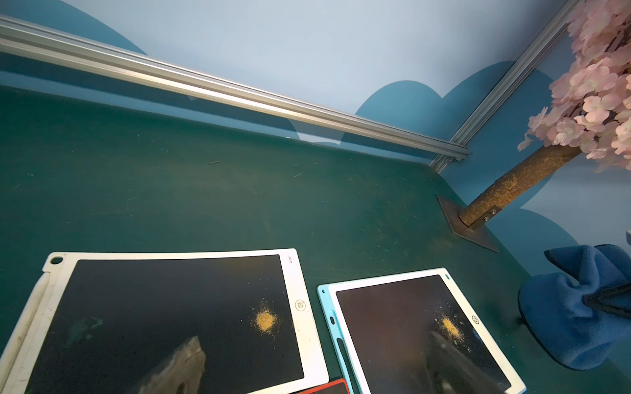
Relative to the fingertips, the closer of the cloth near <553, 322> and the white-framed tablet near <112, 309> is the white-framed tablet.
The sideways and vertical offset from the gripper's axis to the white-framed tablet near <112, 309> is 17.8 cm to the left and 7.2 cm down.
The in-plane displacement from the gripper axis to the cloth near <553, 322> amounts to 35.3 cm to the right and 18.7 cm down.
